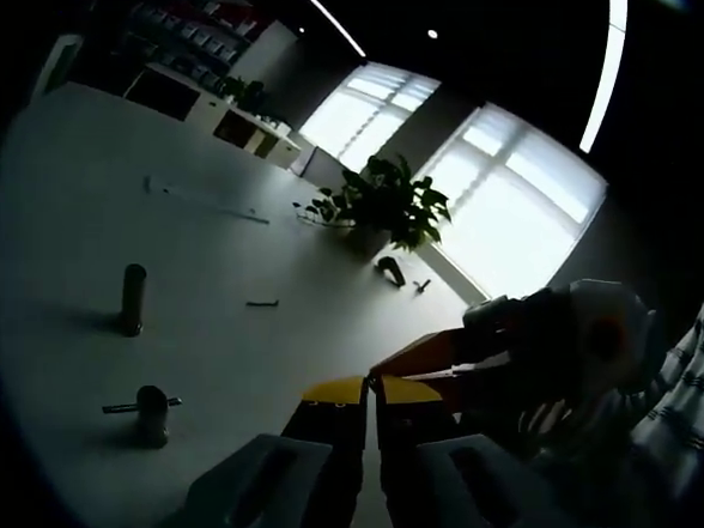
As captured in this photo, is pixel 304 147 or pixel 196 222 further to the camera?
pixel 304 147

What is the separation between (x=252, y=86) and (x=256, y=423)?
3.94 metres

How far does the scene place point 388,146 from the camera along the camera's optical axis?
2.84 m

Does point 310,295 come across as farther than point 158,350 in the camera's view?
Yes

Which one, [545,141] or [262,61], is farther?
[262,61]

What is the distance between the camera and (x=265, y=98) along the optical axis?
296.8 cm

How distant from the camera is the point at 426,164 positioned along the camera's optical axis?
2563 mm

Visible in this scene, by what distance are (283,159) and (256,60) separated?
9.431ft

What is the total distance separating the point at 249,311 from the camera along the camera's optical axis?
29.9cm

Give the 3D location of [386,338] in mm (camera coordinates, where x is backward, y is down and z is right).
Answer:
(-497, 151, 68)

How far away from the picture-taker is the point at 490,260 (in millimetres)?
2170

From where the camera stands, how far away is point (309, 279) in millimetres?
481

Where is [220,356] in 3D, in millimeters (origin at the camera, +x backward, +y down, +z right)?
(-218, 91, -133)

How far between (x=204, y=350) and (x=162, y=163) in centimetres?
43.5

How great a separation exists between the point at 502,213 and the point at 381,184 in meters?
1.88

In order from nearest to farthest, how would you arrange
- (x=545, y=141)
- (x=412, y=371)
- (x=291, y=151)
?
(x=412, y=371) → (x=545, y=141) → (x=291, y=151)

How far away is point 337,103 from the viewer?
359.0 cm

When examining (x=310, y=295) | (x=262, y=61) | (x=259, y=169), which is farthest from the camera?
(x=262, y=61)

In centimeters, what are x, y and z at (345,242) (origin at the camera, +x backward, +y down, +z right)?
(-86.7, -7.4, -2.2)

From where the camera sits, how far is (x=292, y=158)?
306.9cm

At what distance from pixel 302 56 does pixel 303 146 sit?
8.361 feet

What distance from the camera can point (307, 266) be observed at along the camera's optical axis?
52.2 cm

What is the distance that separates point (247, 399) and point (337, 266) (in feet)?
1.51
